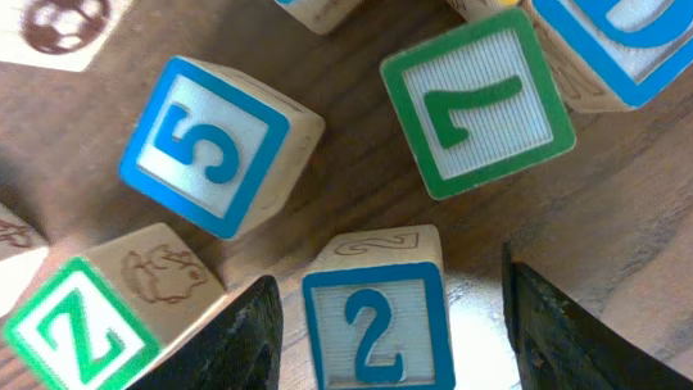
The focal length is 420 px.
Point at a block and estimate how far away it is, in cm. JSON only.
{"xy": [371, 282], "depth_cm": 8.6}
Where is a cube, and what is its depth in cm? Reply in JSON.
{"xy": [55, 3], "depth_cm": 9.9}
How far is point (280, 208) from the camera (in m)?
0.115
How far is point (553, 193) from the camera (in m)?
0.111
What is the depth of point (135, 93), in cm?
12.0
